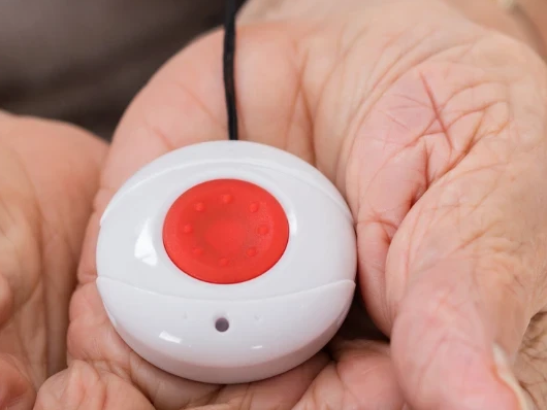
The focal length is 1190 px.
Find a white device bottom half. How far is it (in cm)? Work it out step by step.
Location: (227, 331)
Endpoints: (116, 329), (336, 329)
Apparent size = 336 − 116 = 220 px
True size ≈ 3.7 cm
Distance = focal length × true size / apparent size = 1190 × 3.7 / 220 = 20.0 cm
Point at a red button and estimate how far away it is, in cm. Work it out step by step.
Location: (225, 232)
Endpoints: (163, 234), (287, 229)
Apparent size = √((287 − 163)² + (234 − 229)²) = 124 px
True size ≈ 2.2 cm
Distance = focal length × true size / apparent size = 1190 × 2.2 / 124 = 21.1 cm
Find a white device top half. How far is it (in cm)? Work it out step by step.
Location: (227, 261)
Endpoints: (97, 269), (355, 254)
Apparent size = √((355 − 97)² + (269 − 254)²) = 258 px
True size ≈ 4.4 cm
Distance = focal length × true size / apparent size = 1190 × 4.4 / 258 = 20.3 cm
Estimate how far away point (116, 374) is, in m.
0.20
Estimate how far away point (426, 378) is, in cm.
17.3
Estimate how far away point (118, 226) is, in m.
0.21
